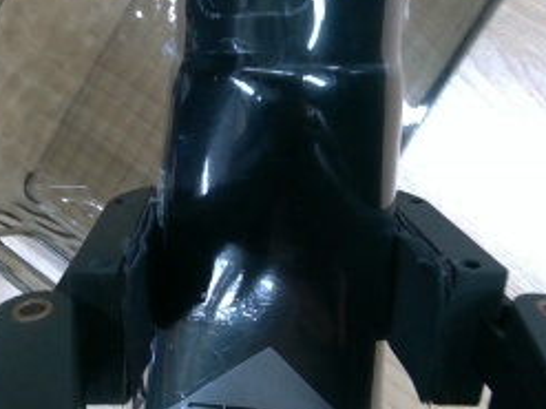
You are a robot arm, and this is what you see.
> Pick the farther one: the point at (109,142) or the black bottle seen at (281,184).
The point at (109,142).
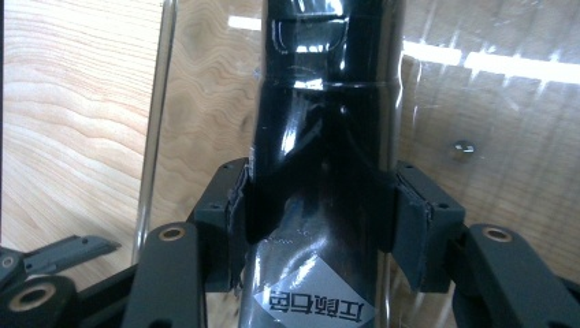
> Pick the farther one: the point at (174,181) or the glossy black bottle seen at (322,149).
The point at (174,181).
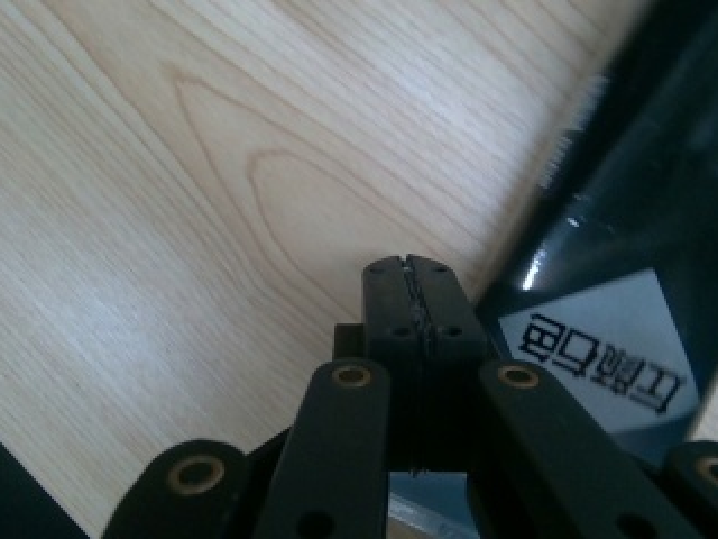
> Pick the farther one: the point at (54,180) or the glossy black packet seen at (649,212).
The point at (54,180).
